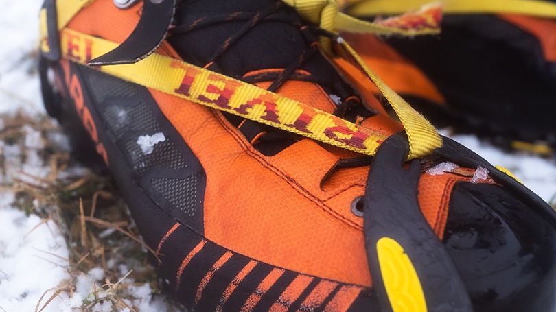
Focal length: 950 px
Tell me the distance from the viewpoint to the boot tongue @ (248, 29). 453 millimetres
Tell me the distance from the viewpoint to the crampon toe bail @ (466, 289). 366 millimetres
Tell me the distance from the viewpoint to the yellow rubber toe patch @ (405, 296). 368 millimetres
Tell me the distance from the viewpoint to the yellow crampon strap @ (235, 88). 429 millimetres
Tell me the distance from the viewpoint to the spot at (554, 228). 397 millimetres
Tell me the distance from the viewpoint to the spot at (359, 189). 401 millimetres
